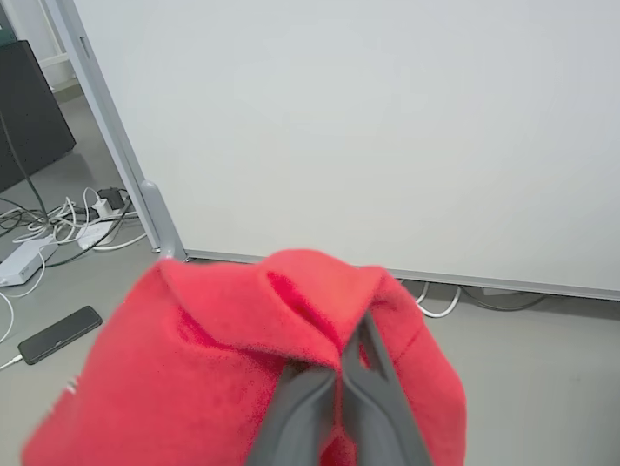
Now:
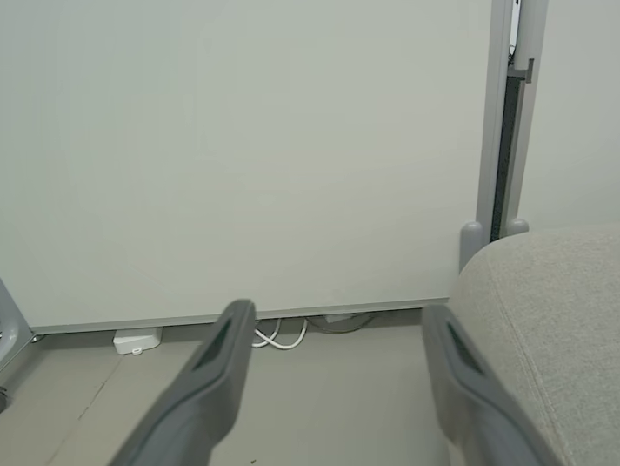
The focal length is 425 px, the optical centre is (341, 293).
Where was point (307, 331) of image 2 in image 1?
[459, 301]
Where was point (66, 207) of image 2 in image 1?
[230, 132]
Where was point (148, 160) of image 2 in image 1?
[321, 86]
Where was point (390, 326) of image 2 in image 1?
[561, 312]
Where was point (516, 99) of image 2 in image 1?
out of view
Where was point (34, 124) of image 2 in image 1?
[208, 37]
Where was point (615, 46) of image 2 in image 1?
out of view
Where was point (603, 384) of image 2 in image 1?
out of view
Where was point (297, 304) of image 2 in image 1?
[456, 270]
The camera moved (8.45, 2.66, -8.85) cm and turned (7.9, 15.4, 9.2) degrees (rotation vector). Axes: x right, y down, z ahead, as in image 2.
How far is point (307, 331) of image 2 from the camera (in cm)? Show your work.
Same point in image 1: (459, 301)
Lens distortion: small
Corrected for the turn = (459, 301) rotated by (-7.9, -15.4, -9.2) degrees = (347, 349)
Parallax in x = 347 - 307 = 40 px
Pixels from centre = 347 - 341 = 6 px
Depth = (focal length · move right - pixels from centre · move ahead) / parallax = (425 · 8.45 - 6 · (-8.85)) / 40 = (3591.25 - (-53.1)) / 40 = 3644.35 / 40 = 91.1 cm
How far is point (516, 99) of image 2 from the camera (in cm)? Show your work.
Same point in image 1: out of view, so can't triangulate
Depth by eye ≈ 64.5 cm
